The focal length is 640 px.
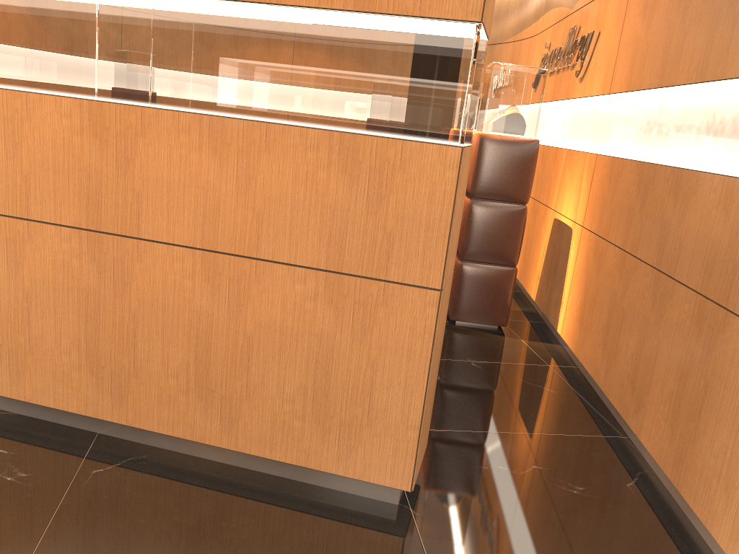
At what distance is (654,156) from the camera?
348 centimetres

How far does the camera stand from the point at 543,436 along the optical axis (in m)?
3.36

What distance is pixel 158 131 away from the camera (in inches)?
96.1

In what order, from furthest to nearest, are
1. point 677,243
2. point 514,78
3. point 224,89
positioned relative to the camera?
point 514,78 → point 677,243 → point 224,89

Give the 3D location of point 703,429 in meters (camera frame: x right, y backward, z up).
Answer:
(1.37, -2.63, -0.63)

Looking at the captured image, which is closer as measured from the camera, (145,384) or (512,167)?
(145,384)

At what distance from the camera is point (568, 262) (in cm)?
481

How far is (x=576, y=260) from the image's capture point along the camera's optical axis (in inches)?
182

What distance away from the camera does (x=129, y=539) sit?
222cm

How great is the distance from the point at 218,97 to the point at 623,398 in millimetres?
2601

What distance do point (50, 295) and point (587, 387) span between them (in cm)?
315

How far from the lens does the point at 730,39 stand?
2.81 metres

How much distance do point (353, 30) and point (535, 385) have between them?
263cm

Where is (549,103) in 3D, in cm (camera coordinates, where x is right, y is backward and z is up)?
(171, -607, 165)

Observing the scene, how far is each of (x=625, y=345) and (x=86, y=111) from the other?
2.92 m

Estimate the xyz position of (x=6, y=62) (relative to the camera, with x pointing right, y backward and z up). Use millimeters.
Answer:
(-1437, -2530, 849)

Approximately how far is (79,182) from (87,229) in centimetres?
19

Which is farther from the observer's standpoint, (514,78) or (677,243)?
(514,78)

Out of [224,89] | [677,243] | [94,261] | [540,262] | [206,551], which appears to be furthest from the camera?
[540,262]

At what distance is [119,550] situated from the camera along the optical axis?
7.09 ft

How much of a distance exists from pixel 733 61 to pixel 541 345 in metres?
2.54

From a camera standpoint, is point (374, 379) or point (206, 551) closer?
point (206, 551)

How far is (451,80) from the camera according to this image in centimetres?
216
